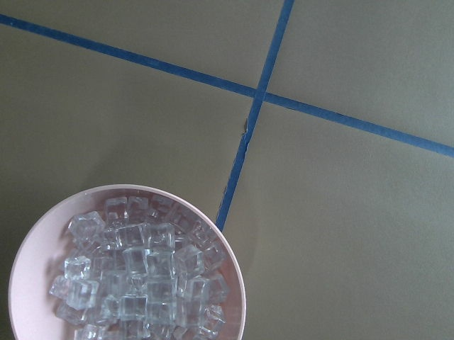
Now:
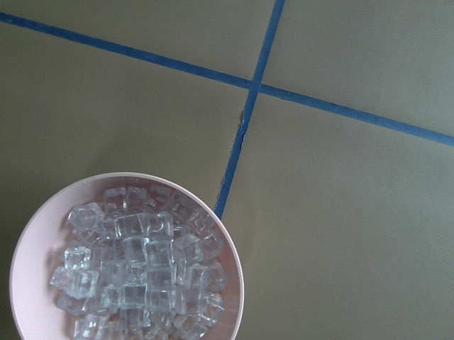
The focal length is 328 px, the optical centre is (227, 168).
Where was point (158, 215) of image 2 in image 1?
[159, 227]
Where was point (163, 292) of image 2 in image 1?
[163, 304]
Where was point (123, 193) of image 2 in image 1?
[125, 202]
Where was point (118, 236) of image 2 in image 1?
[119, 247]
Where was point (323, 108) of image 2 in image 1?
[329, 118]
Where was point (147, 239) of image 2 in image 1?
[148, 251]
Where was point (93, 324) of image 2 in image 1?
[93, 335]
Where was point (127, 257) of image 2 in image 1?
[127, 268]
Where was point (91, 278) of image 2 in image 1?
[91, 288]
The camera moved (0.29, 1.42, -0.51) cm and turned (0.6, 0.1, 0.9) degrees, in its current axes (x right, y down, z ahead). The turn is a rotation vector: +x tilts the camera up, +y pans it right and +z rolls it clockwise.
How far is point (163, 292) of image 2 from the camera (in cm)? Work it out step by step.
Match in image 1: (163, 304)
Lens distortion: small
With the camera's turn undone = (163, 304) rotated by (-0.6, -0.1, -0.9) degrees = (164, 309)
Disparity in y = 309 − 292 = 17 px
Pixels from centre = 309 − 168 = 141 px
Depth = (focal length × move down − pixels from centre × move ahead) ÷ disparity = (328 × 1.42 − 141 × (-0.51)) ÷ 17 = (465.76 − (-71.91)) ÷ 17 = 537.67 ÷ 17 = 31.6 cm
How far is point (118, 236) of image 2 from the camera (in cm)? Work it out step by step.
Match in image 1: (119, 247)
Lens distortion: small
With the camera's turn undone = (119, 247) rotated by (-0.6, -0.1, -0.9) degrees = (119, 252)
Disparity in y = 252 − 236 = 16 px
Pixels from centre = 252 − 168 = 84 px
Depth = (focal length × move down − pixels from centre × move ahead) ÷ disparity = (328 × 1.42 − 84 × (-0.51)) ÷ 16 = (465.76 − (-42.84)) ÷ 16 = 508.6 ÷ 16 = 31.8 cm
